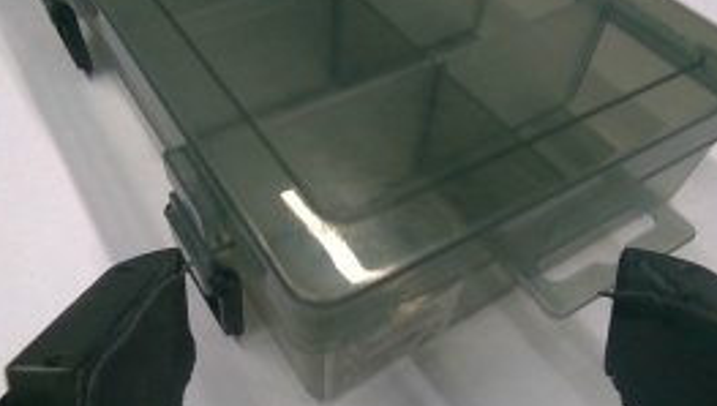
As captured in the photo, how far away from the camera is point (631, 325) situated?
0.085 m

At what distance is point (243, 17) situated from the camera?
6.52 inches

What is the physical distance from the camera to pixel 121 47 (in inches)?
5.57

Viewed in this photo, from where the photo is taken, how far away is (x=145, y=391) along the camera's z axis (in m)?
0.073

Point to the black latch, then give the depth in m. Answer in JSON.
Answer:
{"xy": [222, 292], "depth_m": 0.119}

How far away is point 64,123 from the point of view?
19.0 cm

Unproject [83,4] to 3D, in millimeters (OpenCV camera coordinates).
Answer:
(-77, -56, 168)

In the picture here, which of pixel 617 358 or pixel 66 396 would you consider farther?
pixel 617 358

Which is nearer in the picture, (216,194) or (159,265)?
(159,265)

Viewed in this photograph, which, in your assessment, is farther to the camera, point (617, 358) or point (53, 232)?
point (53, 232)

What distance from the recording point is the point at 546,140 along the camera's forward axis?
0.412ft

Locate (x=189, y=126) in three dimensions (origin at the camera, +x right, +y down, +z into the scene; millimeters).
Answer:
(-34, -15, 120)

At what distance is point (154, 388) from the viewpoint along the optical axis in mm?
76

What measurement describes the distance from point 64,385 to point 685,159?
0.469 feet

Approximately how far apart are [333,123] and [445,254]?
0.138 ft

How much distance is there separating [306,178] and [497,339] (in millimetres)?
68

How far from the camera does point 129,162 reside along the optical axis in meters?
0.181

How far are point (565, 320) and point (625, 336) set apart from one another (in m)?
0.068
